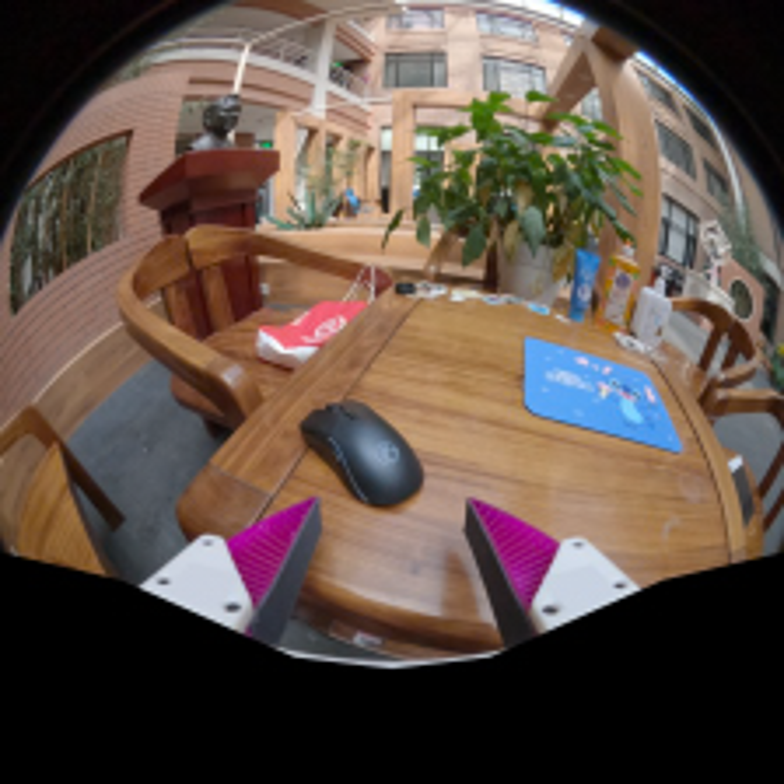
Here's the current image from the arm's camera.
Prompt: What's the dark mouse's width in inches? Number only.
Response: 2.3

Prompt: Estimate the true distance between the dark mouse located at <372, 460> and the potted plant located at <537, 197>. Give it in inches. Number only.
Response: 43.6

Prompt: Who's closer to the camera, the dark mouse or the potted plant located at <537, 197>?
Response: dark mouse

